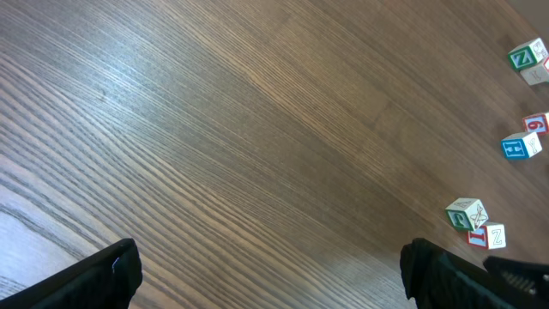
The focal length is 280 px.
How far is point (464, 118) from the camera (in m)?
0.40
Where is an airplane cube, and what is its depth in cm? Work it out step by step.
Position in the image: (466, 211)
Endpoints: (459, 198), (475, 229)
Span in pixels = √((475 - 459)² + (229 - 198)²) = 35 px
Physical span ≈ 4.4 cm
Depth = focal length · physical span / span in pixels = 280 · 4.4 / 35 = 35.2 cm
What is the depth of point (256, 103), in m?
0.31
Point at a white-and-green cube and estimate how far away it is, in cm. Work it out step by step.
Position in the image: (528, 54)
Endpoints: (522, 45), (533, 65)
Span in pixels = √((533 - 522)² + (65 - 45)²) = 23 px
Physical span ≈ 3.5 cm
Depth = focal length · physical span / span in pixels = 280 · 3.5 / 23 = 42.6 cm
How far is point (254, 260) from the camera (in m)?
0.29
